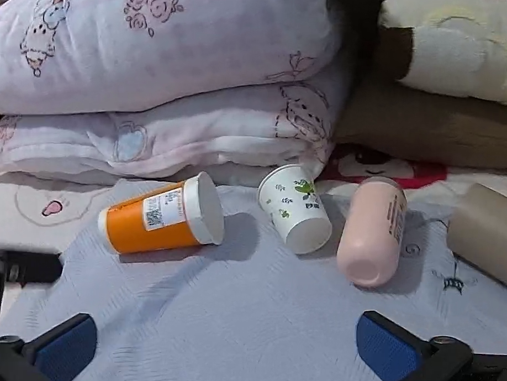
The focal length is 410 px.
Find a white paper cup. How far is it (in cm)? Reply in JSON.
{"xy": [294, 208], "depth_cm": 41.4}
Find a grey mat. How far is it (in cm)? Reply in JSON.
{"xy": [231, 338], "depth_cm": 37.0}
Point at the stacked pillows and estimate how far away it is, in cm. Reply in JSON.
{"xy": [153, 22], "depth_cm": 44.1}
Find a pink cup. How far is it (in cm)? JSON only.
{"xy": [374, 230], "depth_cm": 36.3}
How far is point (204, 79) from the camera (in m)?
0.49
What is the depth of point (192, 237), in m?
0.44
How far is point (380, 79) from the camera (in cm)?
54.3
